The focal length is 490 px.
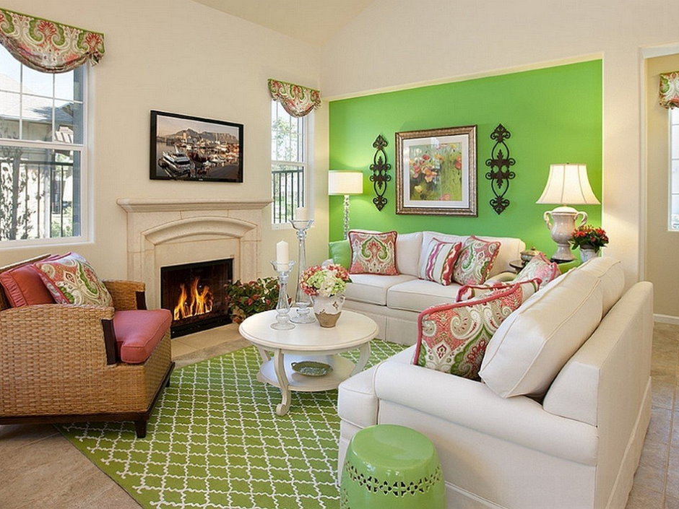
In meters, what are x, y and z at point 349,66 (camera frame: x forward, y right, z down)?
(5.61, 0.11, -2.15)

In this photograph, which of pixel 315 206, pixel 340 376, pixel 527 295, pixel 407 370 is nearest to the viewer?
pixel 407 370

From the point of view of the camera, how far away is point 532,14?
4.33 metres

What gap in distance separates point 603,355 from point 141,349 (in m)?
2.15

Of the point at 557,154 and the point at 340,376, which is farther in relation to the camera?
the point at 557,154

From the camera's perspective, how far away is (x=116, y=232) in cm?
410

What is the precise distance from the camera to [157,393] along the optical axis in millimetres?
2849

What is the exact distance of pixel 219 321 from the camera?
498cm

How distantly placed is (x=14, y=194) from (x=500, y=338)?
3537mm

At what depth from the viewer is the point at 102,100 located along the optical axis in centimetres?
393

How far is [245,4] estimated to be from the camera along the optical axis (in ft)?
15.6

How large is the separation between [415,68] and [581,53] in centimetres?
160

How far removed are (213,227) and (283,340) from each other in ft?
7.41

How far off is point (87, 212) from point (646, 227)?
502 cm

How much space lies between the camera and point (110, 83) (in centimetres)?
398

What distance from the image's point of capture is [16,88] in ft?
11.6

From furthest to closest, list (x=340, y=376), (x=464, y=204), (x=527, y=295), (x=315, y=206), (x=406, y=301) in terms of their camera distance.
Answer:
1. (x=315, y=206)
2. (x=464, y=204)
3. (x=406, y=301)
4. (x=340, y=376)
5. (x=527, y=295)

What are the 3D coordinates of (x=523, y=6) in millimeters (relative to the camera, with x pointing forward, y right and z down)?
(4375, 1648, -2220)

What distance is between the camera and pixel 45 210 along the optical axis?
3726 millimetres

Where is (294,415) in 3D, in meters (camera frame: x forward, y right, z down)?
(2.91, -0.27, 0.96)

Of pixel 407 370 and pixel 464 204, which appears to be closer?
pixel 407 370

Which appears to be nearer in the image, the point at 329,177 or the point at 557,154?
the point at 557,154

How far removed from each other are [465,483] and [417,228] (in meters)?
3.88
